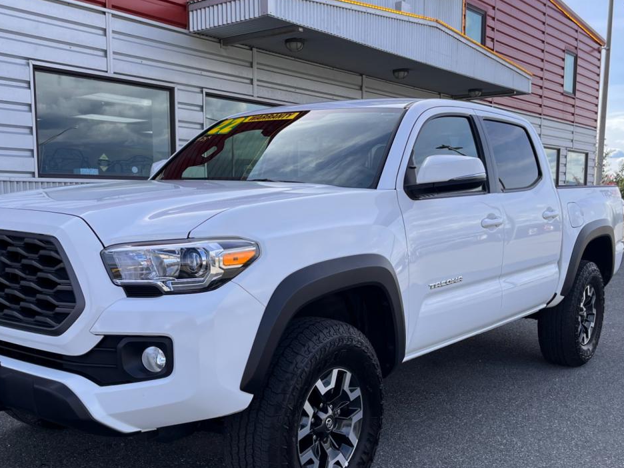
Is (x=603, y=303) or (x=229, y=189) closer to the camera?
(x=229, y=189)

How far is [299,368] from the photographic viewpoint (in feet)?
8.40

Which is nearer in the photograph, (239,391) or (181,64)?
(239,391)

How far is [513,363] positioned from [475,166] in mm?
2604

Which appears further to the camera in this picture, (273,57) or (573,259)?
(273,57)

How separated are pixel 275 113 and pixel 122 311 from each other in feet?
7.40

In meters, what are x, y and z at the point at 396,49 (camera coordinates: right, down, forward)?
(1.15, -2.55, 9.69)

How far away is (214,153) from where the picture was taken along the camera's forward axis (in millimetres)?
4124

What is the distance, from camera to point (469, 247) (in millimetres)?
3740

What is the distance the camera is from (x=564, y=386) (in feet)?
16.0

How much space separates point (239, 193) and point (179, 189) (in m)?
0.32

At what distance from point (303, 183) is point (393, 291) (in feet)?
2.27

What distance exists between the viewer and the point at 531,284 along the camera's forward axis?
4.48 meters

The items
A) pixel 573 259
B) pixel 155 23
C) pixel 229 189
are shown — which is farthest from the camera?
pixel 155 23

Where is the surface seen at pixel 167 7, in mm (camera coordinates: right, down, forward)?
(-1746, -2717, 8296)

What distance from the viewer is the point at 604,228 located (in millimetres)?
5530

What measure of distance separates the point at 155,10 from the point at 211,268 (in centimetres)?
660

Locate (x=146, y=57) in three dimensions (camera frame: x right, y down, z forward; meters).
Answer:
(-1.96, -2.08, 8.07)

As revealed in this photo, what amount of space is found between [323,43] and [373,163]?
623 cm

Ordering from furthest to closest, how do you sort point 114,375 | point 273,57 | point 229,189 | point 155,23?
point 273,57 > point 155,23 > point 229,189 > point 114,375

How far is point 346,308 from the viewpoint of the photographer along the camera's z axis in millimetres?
3255

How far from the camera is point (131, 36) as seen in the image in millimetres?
7894

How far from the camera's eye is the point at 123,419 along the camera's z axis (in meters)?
2.29
